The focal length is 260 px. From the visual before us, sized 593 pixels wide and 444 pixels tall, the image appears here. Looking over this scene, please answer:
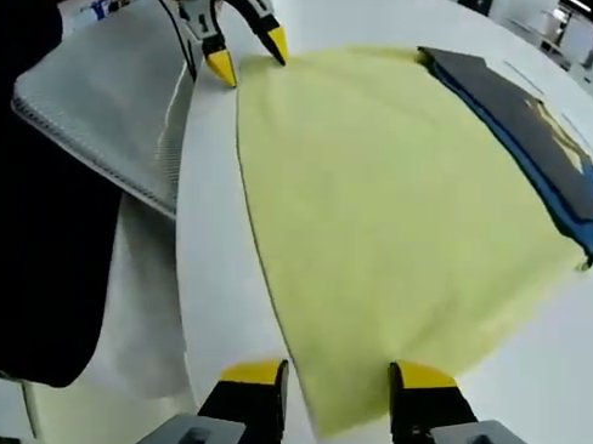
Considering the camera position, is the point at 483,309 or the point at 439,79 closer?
the point at 483,309

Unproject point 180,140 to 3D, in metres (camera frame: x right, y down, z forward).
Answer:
(-0.121, -0.085, 0.238)

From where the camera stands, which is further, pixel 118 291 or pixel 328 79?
pixel 328 79

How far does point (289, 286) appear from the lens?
13.8cm

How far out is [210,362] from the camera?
0.120m

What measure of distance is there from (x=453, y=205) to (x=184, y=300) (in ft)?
0.612

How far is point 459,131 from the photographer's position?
0.194m

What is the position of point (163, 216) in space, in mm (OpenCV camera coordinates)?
(-116, -7, 202)

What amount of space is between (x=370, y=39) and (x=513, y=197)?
1.070ft

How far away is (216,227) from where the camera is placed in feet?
0.534

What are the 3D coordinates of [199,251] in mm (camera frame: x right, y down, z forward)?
(-62, 18, 155)

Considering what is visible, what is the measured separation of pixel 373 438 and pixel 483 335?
0.084 m

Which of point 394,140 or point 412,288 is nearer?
point 412,288

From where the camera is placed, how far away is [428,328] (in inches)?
4.56

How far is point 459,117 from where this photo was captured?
20.6cm

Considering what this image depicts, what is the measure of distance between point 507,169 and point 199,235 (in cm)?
25.5

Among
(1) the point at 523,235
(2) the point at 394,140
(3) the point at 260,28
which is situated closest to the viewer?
(1) the point at 523,235

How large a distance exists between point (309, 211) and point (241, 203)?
0.153ft

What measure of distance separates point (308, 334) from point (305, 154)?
12.5cm

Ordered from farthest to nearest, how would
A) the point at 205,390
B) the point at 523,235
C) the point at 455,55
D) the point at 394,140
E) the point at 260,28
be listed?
the point at 455,55 > the point at 260,28 > the point at 394,140 > the point at 523,235 > the point at 205,390

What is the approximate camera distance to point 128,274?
16.5 centimetres

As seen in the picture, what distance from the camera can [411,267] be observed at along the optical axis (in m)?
0.136

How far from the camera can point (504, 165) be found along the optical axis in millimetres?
171
